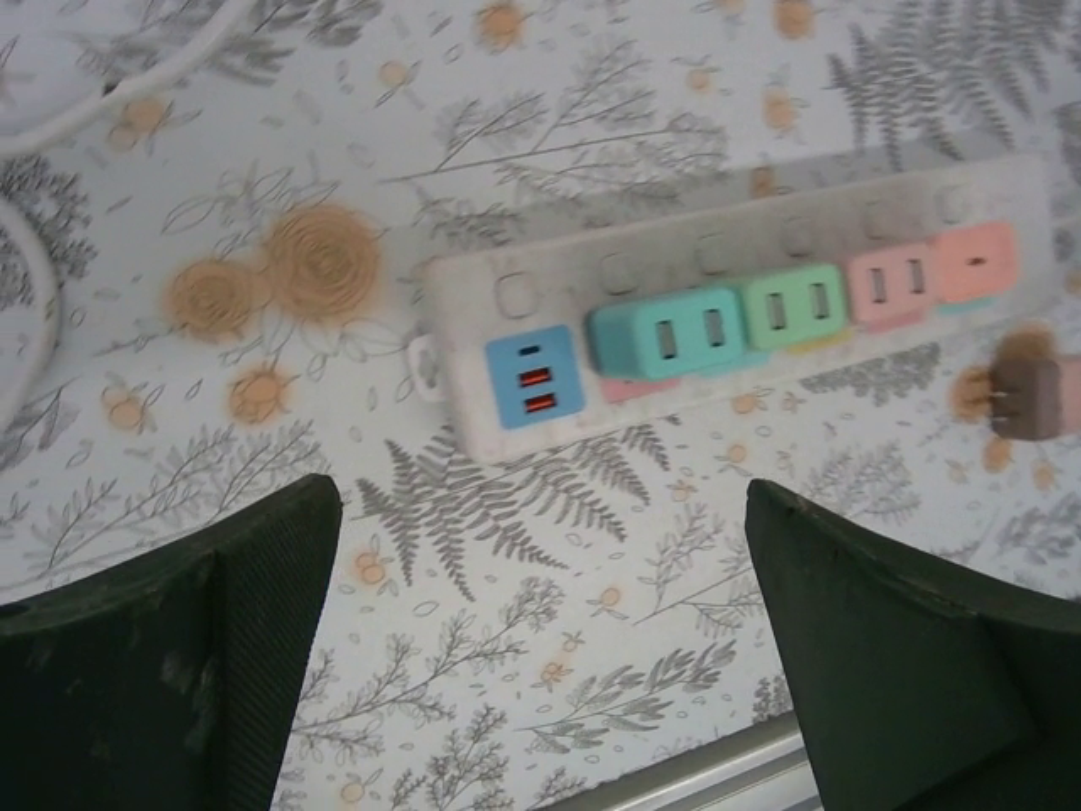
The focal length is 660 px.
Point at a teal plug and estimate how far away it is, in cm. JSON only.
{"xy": [681, 333], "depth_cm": 21.6}
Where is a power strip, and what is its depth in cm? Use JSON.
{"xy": [509, 308], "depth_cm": 24.4}
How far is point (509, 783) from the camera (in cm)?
29.5
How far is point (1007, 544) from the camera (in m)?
0.367
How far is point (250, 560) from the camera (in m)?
0.105
